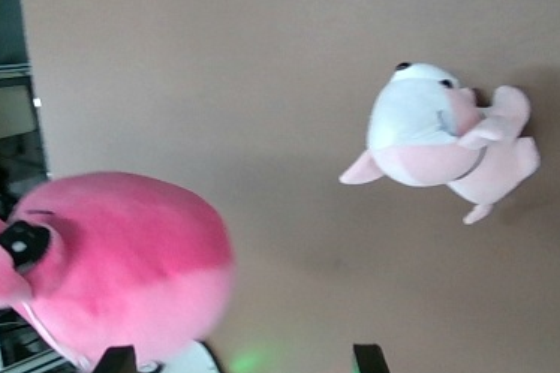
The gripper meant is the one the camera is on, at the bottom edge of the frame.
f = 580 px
- Tell me the gap between the fingertips and the pink toy seen at x=431, y=137. Reply in plain English.
- Straight-line range from the fingertips to the pink toy seen at x=431, y=137: 36.7 centimeters.
